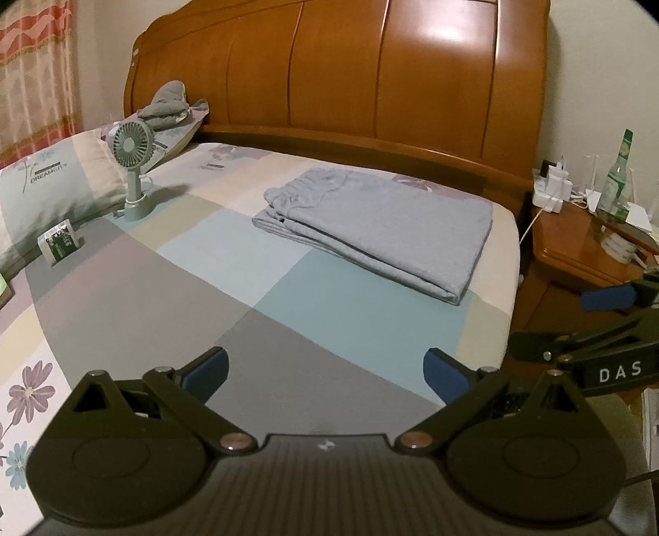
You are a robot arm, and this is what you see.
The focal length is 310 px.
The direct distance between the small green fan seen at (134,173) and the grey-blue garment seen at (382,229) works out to 20 inches.
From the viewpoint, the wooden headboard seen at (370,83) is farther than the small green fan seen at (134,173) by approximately 3 inches.
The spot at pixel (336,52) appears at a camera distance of 24 inches.
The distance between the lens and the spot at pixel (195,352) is 12 inches.
